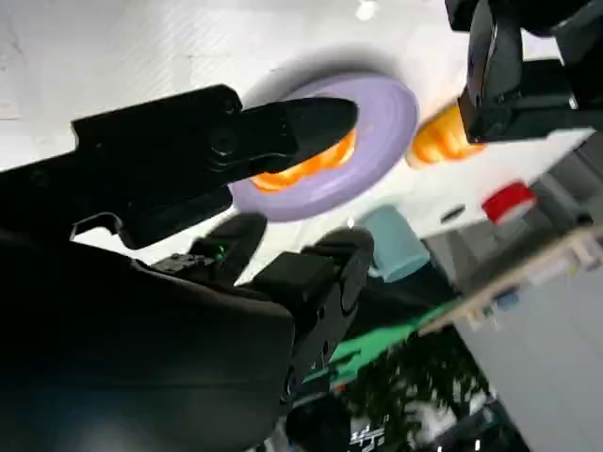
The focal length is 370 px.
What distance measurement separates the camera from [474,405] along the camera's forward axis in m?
3.663

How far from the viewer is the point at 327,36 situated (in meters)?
0.264

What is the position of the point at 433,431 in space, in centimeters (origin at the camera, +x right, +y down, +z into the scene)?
(137.6, 211.5, 382.0)

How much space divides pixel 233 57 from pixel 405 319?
898mm

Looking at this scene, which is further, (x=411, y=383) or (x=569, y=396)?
(x=411, y=383)

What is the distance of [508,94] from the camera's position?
6.44 inches

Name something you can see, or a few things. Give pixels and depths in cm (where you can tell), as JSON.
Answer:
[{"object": "plate", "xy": [388, 121], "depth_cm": 36.8}, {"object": "roll", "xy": [310, 166]}]

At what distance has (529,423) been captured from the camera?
2.109 meters

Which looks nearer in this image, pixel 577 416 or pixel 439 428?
pixel 577 416

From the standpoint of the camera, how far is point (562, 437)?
196.5cm

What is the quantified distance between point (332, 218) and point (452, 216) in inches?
12.94

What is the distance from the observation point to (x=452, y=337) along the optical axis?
3.514 metres

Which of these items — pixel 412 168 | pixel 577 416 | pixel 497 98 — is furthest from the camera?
pixel 577 416

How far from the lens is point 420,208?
0.628 metres

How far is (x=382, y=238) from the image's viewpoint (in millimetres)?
544

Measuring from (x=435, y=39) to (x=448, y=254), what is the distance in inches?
66.72

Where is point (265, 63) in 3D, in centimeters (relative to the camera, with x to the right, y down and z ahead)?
(-2.6, -11.9, 26.2)

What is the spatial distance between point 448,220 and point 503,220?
10.6 cm
